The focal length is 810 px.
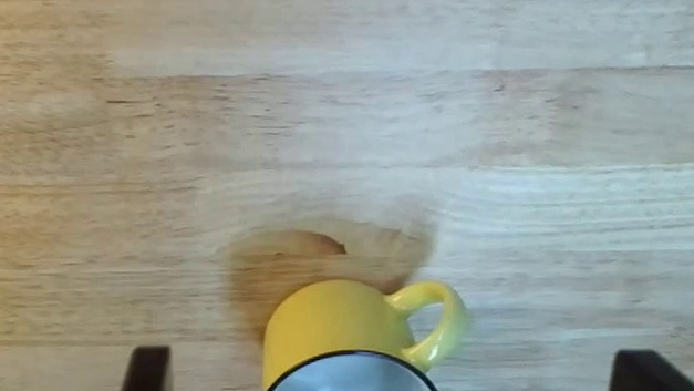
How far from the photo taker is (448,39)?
16.58 inches

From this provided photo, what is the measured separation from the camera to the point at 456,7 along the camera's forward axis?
41.5 cm

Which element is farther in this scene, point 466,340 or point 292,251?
point 466,340

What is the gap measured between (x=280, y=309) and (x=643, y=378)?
31.6 cm

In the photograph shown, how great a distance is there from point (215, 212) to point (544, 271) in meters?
0.19

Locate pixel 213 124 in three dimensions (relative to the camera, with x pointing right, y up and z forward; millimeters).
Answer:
(-70, 37, 424)

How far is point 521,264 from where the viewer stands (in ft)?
1.55

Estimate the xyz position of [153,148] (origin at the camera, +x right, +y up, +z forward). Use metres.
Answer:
(-0.103, 0.025, 0.425)

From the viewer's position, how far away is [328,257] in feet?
1.51

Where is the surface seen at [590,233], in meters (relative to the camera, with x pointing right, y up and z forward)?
(0.133, -0.022, 0.471)

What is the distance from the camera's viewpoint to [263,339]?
0.48 m

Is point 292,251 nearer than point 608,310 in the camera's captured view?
Yes

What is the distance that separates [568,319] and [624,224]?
6.4cm

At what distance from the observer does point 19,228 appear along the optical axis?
43.4cm

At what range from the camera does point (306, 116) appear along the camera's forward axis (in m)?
0.43

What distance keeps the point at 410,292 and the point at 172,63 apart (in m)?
0.17

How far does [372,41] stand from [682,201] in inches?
7.60

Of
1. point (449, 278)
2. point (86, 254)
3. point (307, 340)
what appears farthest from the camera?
point (449, 278)

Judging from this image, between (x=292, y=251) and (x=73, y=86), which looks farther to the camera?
(x=292, y=251)

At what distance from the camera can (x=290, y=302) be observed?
1.487 ft

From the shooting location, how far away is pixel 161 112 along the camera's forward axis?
41.8cm

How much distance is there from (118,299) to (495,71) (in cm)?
24.0

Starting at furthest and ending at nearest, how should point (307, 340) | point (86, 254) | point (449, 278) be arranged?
point (449, 278)
point (86, 254)
point (307, 340)
